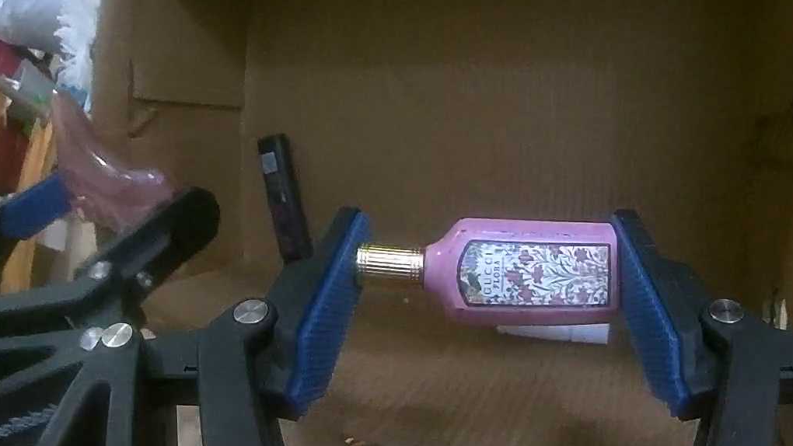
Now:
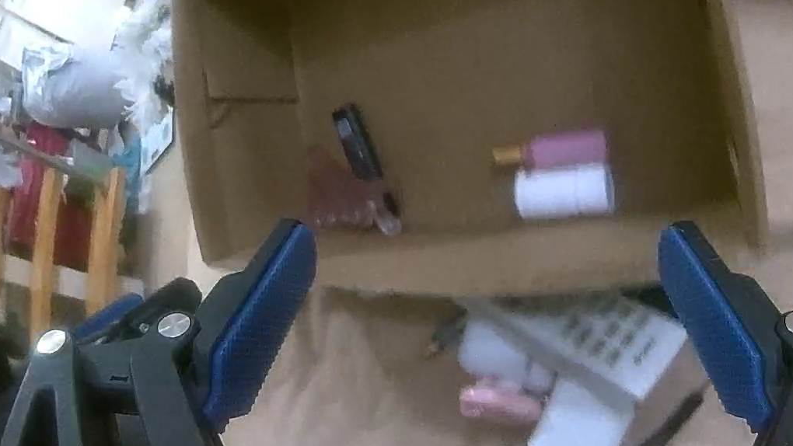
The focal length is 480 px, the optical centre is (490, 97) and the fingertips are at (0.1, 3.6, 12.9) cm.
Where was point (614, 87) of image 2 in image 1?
[632, 197]
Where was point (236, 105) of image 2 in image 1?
[166, 109]
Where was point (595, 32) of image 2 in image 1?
[623, 123]
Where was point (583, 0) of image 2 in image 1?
[615, 79]
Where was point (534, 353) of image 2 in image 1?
out of view
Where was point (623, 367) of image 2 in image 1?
out of view
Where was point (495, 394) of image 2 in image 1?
out of view
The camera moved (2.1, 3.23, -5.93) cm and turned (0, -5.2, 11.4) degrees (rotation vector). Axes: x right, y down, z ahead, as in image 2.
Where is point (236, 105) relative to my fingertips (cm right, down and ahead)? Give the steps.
Match in image 1: (166, 109)
Lens distortion: too large to triangulate
Depth by eye: about 28.2 cm
Right of the camera: about -16.6 cm
Down from the camera: about 0.5 cm
Offset = (right, down, depth) - fingertips = (-16.6, 0.5, 28.2) - (0.1, 3.6, 12.9) = (-16.7, -3.1, 15.3) cm
Between the fingers? no
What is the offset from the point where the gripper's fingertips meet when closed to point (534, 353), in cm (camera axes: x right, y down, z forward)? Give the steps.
Match in image 1: out of view, so can't triangulate
Depth by eye: about 20.7 cm
Right of the camera: about 2.1 cm
Down from the camera: about 12.3 cm
Offset = (right, down, depth) - fingertips = (2.1, 12.3, 20.7) - (0.1, 3.6, 12.9) = (2.0, 8.7, 7.8) cm
Between the fingers? no
